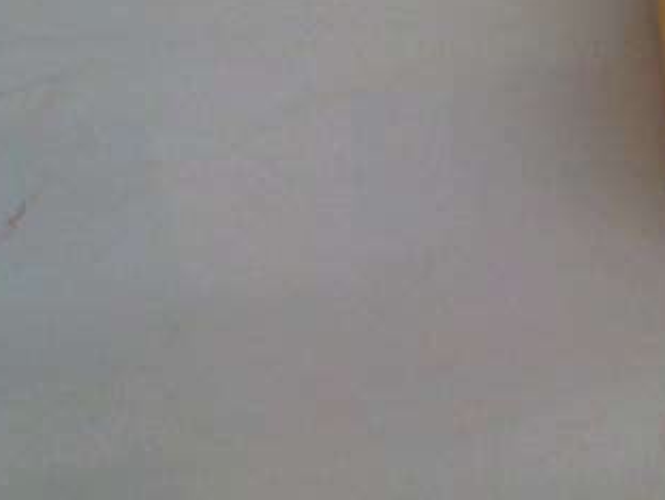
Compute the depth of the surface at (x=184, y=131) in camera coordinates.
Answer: 281 millimeters
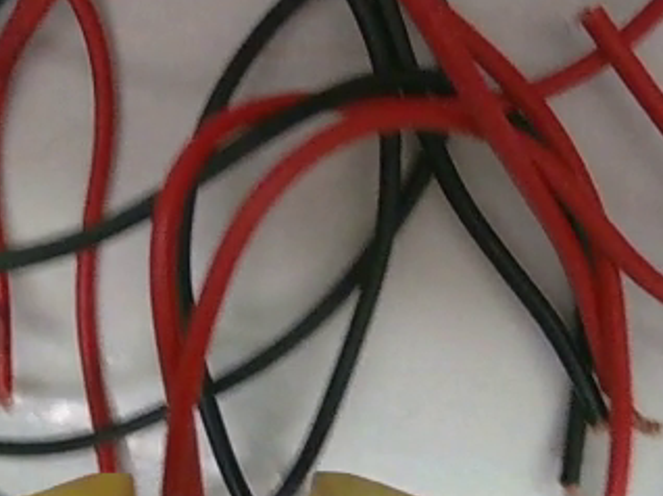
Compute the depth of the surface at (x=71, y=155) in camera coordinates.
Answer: 133 millimeters
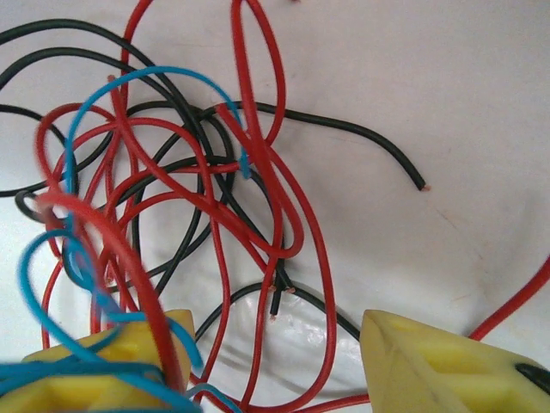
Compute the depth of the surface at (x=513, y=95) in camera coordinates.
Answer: 103 millimeters
